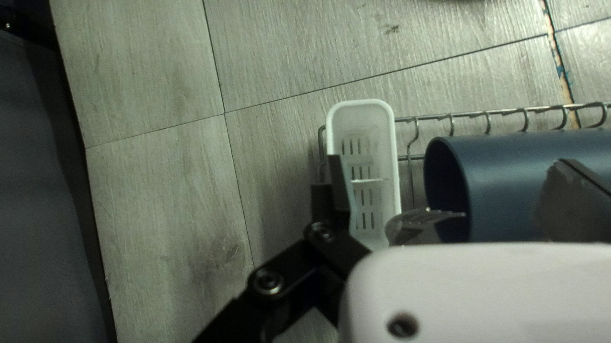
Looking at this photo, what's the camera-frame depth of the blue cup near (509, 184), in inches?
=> 8.7 inches
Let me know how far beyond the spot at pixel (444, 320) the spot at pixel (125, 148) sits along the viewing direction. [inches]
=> 12.2 inches
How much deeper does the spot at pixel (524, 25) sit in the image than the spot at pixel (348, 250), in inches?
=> 8.7 inches
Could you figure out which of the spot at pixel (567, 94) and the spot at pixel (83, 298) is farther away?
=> the spot at pixel (83, 298)
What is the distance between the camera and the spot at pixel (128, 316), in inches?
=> 14.3 inches
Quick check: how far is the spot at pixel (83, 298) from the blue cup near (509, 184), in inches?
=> 16.8 inches
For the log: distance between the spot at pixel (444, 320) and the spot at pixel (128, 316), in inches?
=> 15.2 inches
